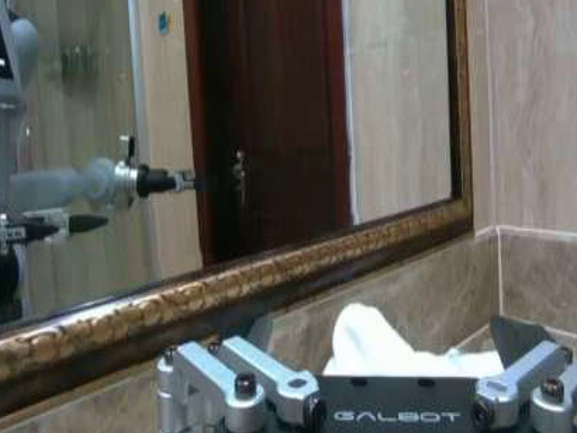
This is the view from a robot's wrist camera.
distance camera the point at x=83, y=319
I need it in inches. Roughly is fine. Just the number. 16
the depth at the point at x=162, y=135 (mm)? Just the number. 1833
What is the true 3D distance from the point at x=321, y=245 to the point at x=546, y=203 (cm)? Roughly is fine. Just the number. 42
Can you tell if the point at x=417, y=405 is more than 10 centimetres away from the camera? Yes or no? Yes
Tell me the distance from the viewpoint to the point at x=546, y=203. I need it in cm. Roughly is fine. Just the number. 69
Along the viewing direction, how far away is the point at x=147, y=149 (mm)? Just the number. 1863
